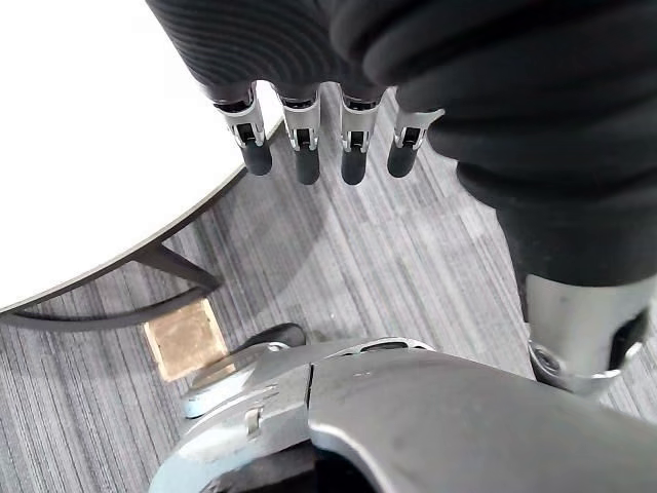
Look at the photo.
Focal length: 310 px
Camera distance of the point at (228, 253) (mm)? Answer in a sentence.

Measured from the camera, the point at (228, 253) is 600 millimeters away.

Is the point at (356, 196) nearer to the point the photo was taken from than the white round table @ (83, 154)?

no

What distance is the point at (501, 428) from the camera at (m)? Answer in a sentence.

The point at (501, 428) has a depth from the camera of 0.081 meters.

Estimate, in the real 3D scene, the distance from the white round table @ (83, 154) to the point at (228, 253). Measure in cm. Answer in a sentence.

The segment joining the white round table @ (83, 154) and the point at (228, 253) has a length of 34.9 centimeters.

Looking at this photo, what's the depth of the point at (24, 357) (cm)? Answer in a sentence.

Along the camera's viewing axis, the point at (24, 357) is 52.7 centimeters out.

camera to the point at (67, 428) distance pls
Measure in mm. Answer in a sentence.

The point at (67, 428) lies at roughly 518 millimeters from the camera.

